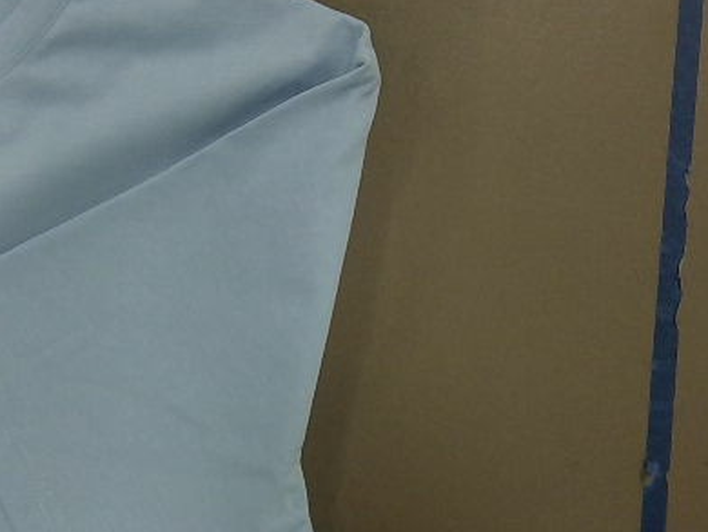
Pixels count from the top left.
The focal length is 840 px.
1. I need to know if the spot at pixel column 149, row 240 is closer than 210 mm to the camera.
no
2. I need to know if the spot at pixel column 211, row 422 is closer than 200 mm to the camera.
no
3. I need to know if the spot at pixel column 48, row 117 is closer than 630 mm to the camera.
yes
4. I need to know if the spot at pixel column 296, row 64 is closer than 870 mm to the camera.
yes
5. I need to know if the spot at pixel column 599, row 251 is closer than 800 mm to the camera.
yes
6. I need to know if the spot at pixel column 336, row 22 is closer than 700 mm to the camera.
yes
